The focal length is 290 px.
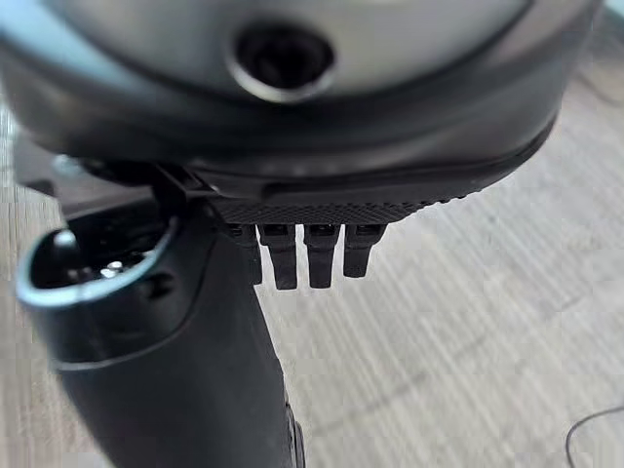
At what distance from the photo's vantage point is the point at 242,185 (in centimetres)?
6.1

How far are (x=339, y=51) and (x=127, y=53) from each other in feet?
0.103

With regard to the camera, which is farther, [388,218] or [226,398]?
[388,218]

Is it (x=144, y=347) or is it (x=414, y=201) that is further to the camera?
(x=414, y=201)

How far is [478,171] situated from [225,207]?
5.9cm

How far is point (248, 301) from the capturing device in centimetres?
7.2

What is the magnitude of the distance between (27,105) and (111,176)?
1.6 centimetres

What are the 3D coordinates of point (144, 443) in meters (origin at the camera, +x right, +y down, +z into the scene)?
(-0.036, 0.042, 0.062)

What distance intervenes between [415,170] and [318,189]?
0.069ft

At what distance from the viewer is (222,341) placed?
0.064 meters

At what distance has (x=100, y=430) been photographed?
5.9 cm

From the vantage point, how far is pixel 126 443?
6.1 centimetres

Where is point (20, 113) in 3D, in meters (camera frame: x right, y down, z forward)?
(-0.050, -0.022, 0.049)

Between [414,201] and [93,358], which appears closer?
[93,358]

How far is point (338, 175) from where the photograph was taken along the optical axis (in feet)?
0.199

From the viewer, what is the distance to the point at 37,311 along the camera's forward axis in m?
0.047

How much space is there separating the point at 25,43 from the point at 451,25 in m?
0.062

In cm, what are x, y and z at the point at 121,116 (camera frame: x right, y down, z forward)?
(-3.1, -2.1, 4.8)

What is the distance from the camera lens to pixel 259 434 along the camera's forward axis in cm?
8.0

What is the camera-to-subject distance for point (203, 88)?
47 millimetres

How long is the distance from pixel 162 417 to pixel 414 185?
0.073 m
